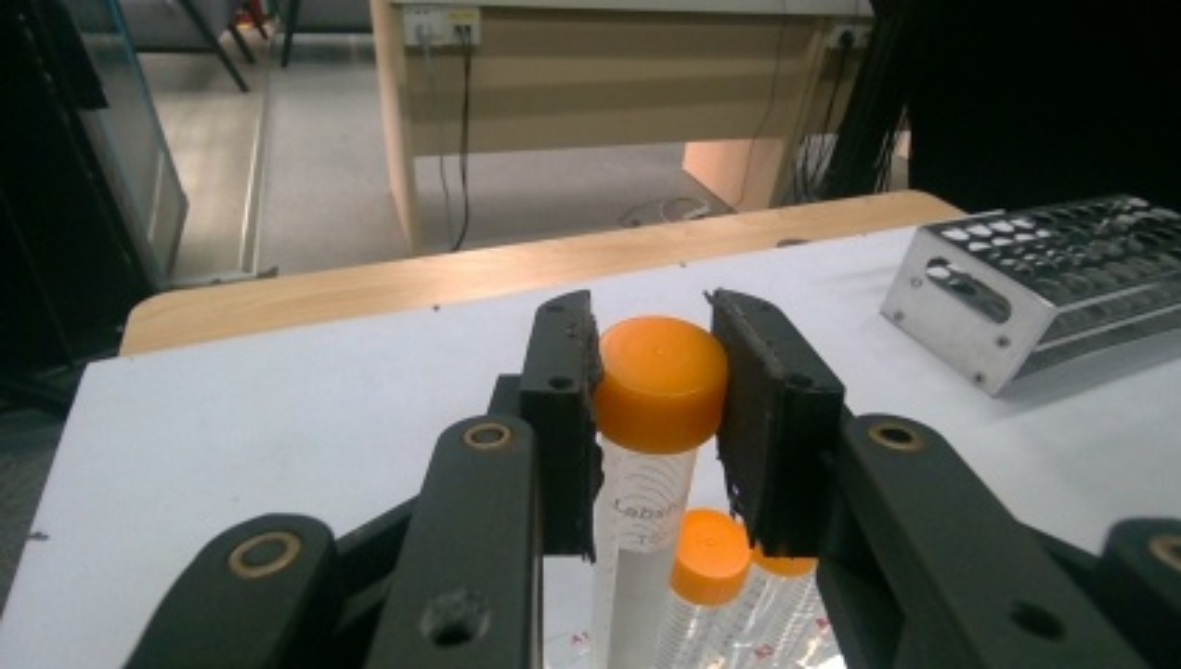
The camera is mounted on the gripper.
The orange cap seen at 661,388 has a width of 0.02 m.
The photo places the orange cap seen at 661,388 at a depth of 0.10 m.
